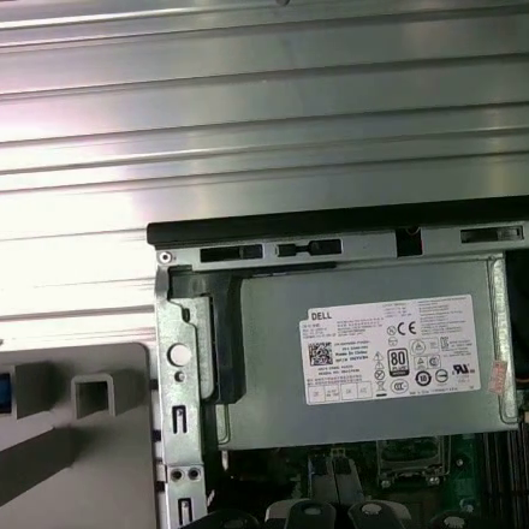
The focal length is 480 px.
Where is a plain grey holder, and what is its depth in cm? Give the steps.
Pixel: (114, 391)
Edges: (71, 397), (143, 390)
Apparent size = √((143 − 71)² + (397 − 390)²) = 72 px
Real size ≈ 5.3 cm
Distance from the camera = focal length × real size ÷ apparent size = 480 × 5.3 ÷ 72 = 35.3 cm
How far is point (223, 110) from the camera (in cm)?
38.0
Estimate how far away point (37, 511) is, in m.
0.36
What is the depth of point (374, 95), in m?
0.38
